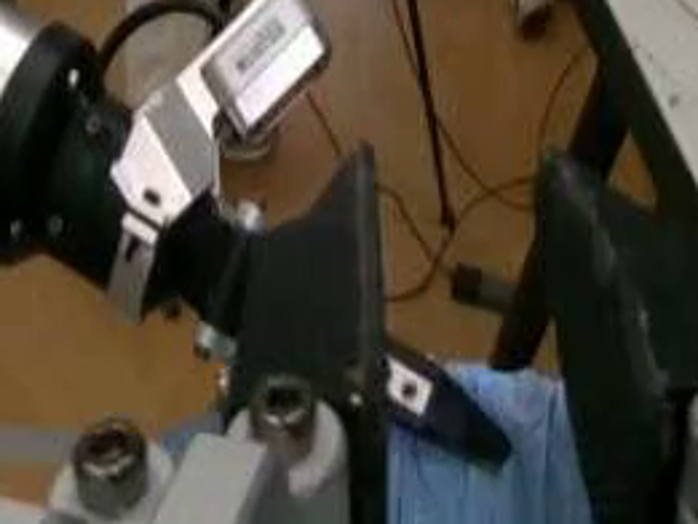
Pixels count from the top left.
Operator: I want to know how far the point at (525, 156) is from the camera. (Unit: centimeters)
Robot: 200.4 cm
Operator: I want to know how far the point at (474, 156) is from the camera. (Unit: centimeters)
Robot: 198.8 cm
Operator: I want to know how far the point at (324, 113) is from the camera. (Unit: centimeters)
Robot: 204.0 cm
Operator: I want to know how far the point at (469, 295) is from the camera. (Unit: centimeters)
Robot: 166.1 cm
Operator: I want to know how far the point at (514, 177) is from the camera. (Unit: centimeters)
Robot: 193.8 cm
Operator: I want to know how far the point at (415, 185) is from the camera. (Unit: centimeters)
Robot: 188.9 cm
